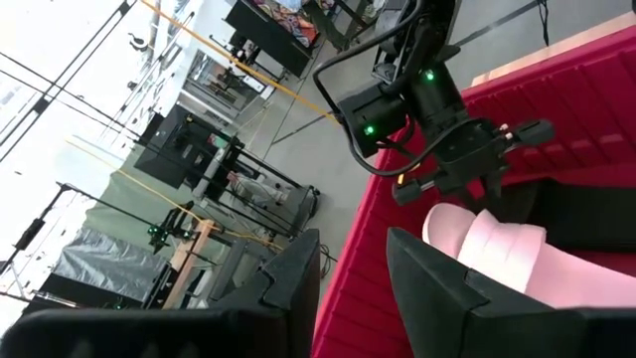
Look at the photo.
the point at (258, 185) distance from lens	346 centimetres
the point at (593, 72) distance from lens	34 centimetres
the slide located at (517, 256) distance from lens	38 centimetres
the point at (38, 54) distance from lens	319 centimetres
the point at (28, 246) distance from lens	274 centimetres
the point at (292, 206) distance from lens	322 centimetres
